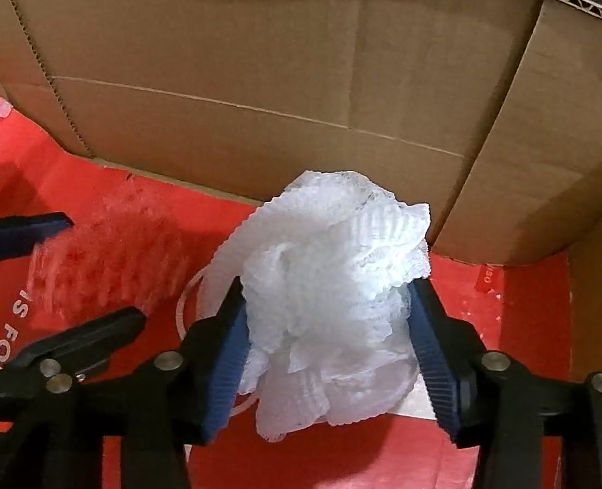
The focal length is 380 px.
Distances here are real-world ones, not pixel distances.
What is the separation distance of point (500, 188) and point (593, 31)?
0.073m

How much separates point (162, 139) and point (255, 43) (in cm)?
8.5

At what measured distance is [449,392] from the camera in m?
0.074

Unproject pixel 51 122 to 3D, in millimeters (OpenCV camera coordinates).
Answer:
(-159, -69, 194)

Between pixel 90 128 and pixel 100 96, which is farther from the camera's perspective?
pixel 90 128

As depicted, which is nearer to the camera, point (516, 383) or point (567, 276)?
point (516, 383)

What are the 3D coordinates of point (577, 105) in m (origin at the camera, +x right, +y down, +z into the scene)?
(0.085, -0.040, 0.088)

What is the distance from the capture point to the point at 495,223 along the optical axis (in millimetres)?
150

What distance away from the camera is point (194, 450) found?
14.4 centimetres

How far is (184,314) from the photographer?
6.79 inches

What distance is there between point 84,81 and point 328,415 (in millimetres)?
178

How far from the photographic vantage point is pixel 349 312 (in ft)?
0.344

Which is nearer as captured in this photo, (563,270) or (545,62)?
(545,62)

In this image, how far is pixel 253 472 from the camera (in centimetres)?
14.1

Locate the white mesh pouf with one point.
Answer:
[332,283]

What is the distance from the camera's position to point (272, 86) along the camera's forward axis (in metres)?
0.125

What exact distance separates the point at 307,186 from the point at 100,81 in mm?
111

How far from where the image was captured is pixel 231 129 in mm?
153
